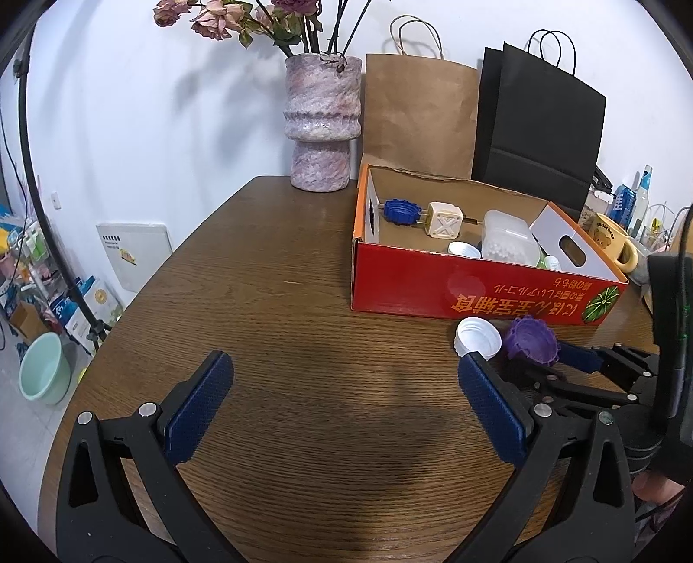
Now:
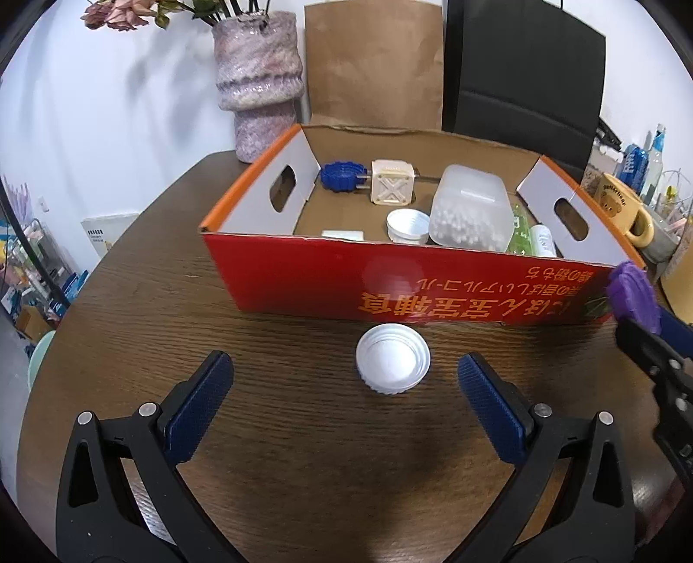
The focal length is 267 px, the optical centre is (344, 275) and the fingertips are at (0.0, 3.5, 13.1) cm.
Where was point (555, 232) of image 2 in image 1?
[561, 260]
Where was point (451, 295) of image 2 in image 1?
[510, 297]
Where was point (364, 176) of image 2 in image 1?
[421, 214]
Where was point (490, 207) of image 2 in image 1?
[524, 242]
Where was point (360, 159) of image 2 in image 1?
[414, 199]
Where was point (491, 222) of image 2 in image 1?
[525, 253]
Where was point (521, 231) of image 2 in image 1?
[541, 259]
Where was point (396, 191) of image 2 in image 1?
[449, 227]
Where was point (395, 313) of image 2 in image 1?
[473, 311]
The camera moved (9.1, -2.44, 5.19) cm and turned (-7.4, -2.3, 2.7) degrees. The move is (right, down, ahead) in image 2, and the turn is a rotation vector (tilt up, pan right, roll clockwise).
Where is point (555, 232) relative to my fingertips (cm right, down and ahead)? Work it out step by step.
Same point in image 1: (561, 260)
Lens distortion: too large to triangulate
Depth by eye ≈ 22.6 cm
Right of the camera ≈ 23.4 cm
Down from the camera ≈ -4.8 cm
From the fingertips = (right, down, depth) − fingertips = (23.4, -4.8, 22.6) − (0.0, 3.5, 13.1) = (23.4, -8.3, 9.5) cm
Between the fingers? no
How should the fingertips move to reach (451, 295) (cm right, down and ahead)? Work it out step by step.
Same point in image 1: (510, 297)
Lens distortion: too large to triangulate
Depth by eye ≈ 14.2 cm
Right of the camera ≈ 6.0 cm
Down from the camera ≈ 1.2 cm
From the fingertips = (right, down, depth) − fingertips = (6.0, 1.2, 14.2) − (0.0, 3.5, 13.1) = (6.0, -2.3, 1.1) cm
Between the fingers? no
